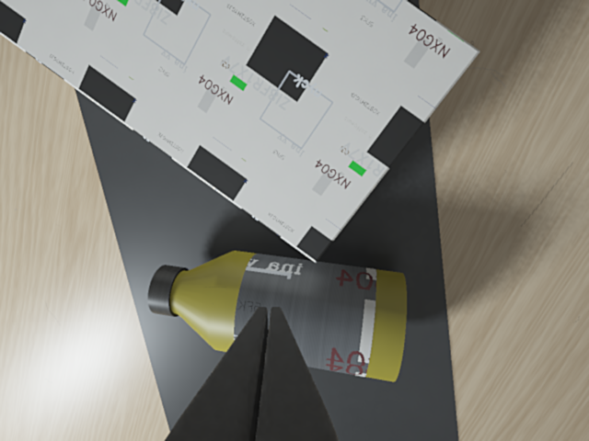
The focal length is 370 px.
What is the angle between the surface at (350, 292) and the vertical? 36 degrees
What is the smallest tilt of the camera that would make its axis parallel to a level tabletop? 73 degrees
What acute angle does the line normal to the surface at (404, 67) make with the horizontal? 90 degrees
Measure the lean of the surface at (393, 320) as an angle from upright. 57 degrees
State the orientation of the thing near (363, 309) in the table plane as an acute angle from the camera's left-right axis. 4 degrees
